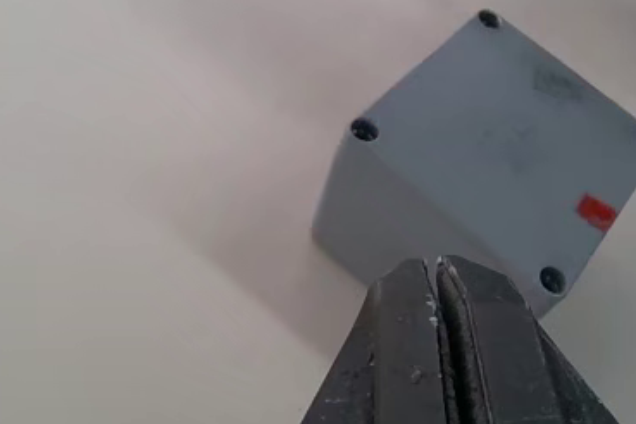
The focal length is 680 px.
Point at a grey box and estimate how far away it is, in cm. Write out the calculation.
Pixel: (495, 159)
Edges: (374, 105), (585, 264)
Size in the image = √((585 - 374)² + (264 - 105)²) = 264 px
Real size ≈ 7.0 cm
Depth = focal length × real size / size in the image = 680 × 7.0 / 264 = 18.0 cm
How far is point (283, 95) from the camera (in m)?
0.251
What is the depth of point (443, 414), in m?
0.064
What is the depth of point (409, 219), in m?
0.183
